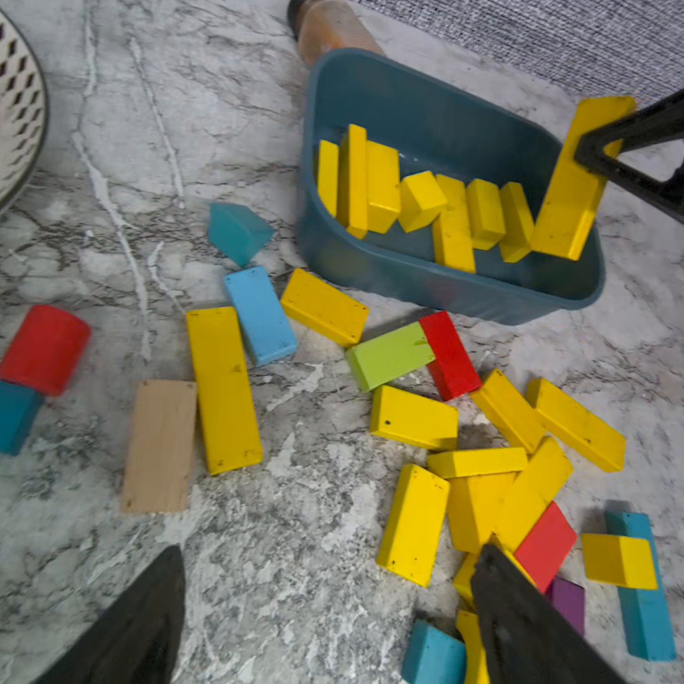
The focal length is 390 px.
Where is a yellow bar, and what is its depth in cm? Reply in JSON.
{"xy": [228, 416], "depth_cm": 21.6}
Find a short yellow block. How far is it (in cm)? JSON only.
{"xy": [410, 542], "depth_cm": 22.9}
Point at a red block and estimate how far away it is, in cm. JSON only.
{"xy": [46, 348], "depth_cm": 18.7}
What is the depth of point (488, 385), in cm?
28.6
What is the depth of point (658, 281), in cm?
42.7
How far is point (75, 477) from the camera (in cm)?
19.6
